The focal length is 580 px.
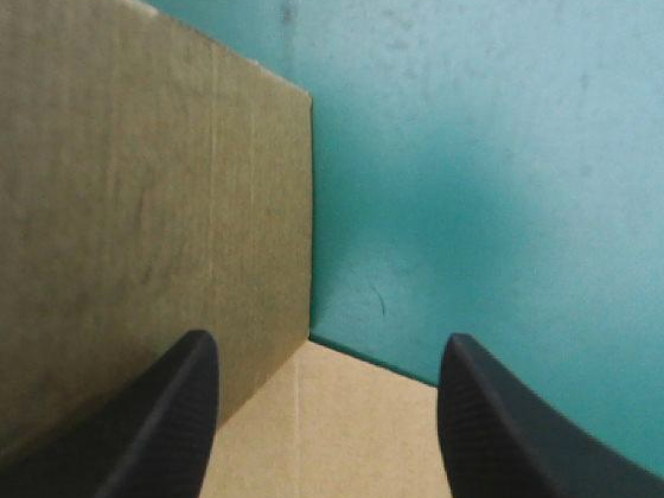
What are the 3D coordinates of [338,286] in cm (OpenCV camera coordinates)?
(0.3, 1.5, 24.0)

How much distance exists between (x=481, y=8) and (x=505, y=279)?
3.95 inches

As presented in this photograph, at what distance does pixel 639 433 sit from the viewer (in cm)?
22.7

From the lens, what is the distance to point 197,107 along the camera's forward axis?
0.132 meters

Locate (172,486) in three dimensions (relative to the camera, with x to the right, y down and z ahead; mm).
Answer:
(-25, 37, 94)

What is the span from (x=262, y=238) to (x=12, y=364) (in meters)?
0.101

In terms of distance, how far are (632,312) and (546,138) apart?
7.1cm

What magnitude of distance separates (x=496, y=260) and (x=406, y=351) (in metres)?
0.051

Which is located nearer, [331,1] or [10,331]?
[10,331]

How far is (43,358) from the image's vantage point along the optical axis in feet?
0.298

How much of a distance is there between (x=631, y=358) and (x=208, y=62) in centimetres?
18.5

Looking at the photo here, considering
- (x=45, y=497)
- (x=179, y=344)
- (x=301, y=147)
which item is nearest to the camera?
(x=45, y=497)

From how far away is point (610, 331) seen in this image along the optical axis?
0.729 feet

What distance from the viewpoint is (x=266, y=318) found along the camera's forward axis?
0.190 m

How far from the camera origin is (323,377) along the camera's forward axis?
0.248 meters

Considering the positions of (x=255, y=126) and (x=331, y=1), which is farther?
(x=331, y=1)

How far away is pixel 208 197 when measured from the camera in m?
0.141

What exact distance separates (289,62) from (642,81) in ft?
0.416

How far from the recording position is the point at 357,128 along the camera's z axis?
8.92 inches

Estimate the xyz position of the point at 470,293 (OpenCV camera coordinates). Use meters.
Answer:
(0.054, 0.017, 0.230)

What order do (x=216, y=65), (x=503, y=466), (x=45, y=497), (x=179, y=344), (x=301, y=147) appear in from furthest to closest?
(x=301, y=147), (x=216, y=65), (x=179, y=344), (x=503, y=466), (x=45, y=497)

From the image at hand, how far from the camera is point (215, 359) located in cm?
11.9

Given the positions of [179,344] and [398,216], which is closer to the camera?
[179,344]
